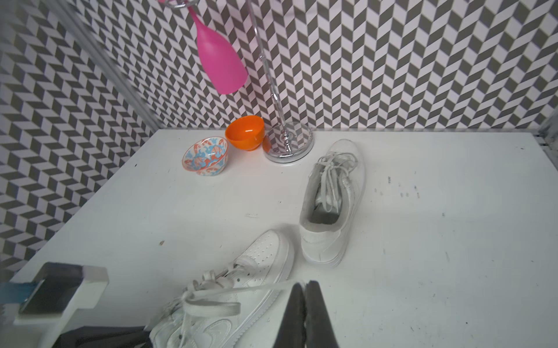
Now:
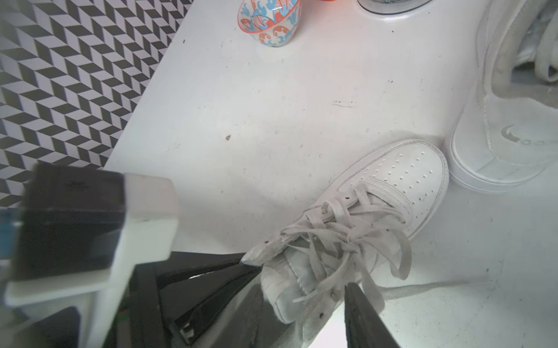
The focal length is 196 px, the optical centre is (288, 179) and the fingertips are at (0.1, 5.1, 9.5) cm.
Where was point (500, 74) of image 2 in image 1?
[303, 211]
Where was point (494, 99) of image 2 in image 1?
[299, 223]
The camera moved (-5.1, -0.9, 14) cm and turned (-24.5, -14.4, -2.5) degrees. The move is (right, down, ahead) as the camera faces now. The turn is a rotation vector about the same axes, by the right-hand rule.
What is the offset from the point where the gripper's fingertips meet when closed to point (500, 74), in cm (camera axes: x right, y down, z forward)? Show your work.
In image 1: (303, 211)
Lens distortion: small
With the camera's turn undone = (303, 211) rotated by (24.5, 14.4, 2.5) degrees = (357, 126)
Parallax in x = 357 - 500 = -143 px
Pixels from centre = 357 - 288 = 69 px
Depth = (focal length × move right - pixels from centre × move ahead) / parallax = (196 × (-5.1) - 69 × 14) / (-143) = (-999.6 - 966) / (-143) = -1965.6 / (-143) = 13.7 cm
Right of the camera ≈ 14.8 cm
Down from the camera ≈ -6.9 cm
From the fingertips = (right, down, depth) - fingertips = (14.8, -6.9, 13.7) - (0.1, 5.1, 9.5) = (14.7, -12.0, 4.2) cm
Would the fingertips close on that exact spot? no
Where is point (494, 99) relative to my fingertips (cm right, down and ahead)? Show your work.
In image 1: (299, 223)
Lens distortion: small
With the camera's turn undone = (299, 223) rotated by (24.5, 14.4, 2.5) degrees = (351, 139)
Parallax in x = 351 - 494 = -143 px
Pixels from centre = 351 - 288 = 63 px
Depth = (focal length × move right - pixels from centre × move ahead) / parallax = (196 × (-5.1) - 63 × 14) / (-143) = (-999.6 - 882) / (-143) = -1881.6 / (-143) = 13.2 cm
Right of the camera ≈ 13.9 cm
Down from the camera ≈ -5.1 cm
From the fingertips = (right, down, depth) - fingertips = (13.9, -5.1, 13.2) - (0.1, 5.1, 9.5) = (13.8, -10.2, 3.7) cm
Would the fingertips close on that exact spot? no
